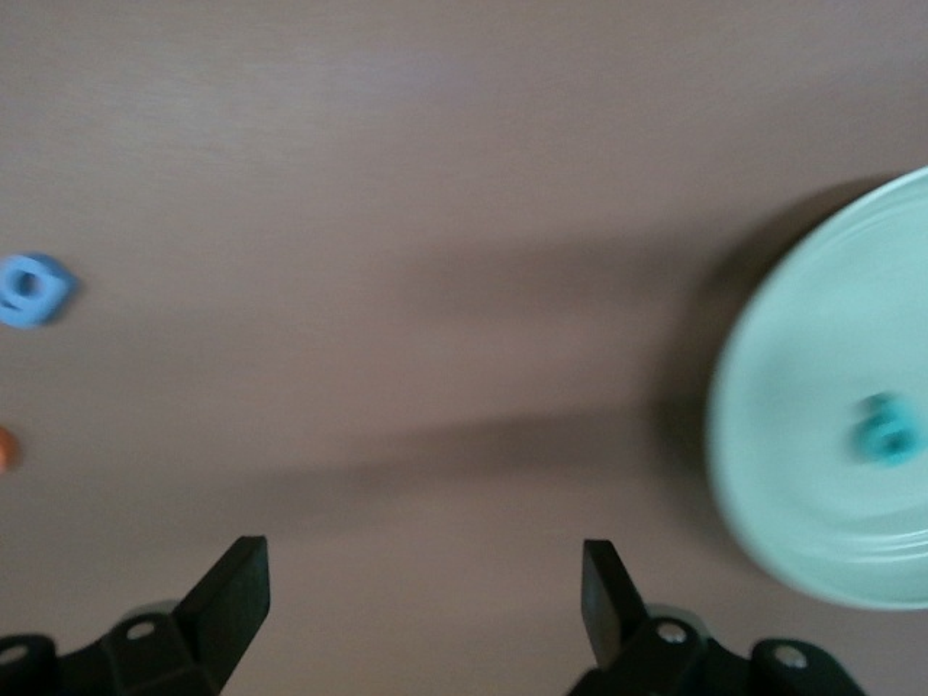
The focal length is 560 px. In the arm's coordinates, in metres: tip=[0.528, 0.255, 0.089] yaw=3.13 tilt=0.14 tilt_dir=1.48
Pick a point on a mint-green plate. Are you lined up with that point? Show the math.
Mint-green plate: at (830, 514)
Spot straight below the gripper: (444, 428)
Offset right in the image ~ 0.181 m
Offset up in the image ~ -0.043 m
Image right, in the arm's axes = (cos(yaw), sin(yaw)) = (cos(3.13), sin(3.13)) = (-1.000, 0.012)
Image up, in the arm's axes = (-sin(yaw), cos(yaw)) = (-0.012, -1.000)
Move = offset right * image right + offset up * image up = 0.181 * (-1.000, 0.012) + (-0.043) * (-0.012, -1.000) = (-0.180, 0.045) m
Goal = tip + move = (0.528, 0.255) + (-0.180, 0.045) = (0.348, 0.300) m
Length of the move = sqrt((-0.180)**2 + 0.045**2) = 0.186 m
Lined up (within 0.02 m)? 0.186 >= 0.02, so no
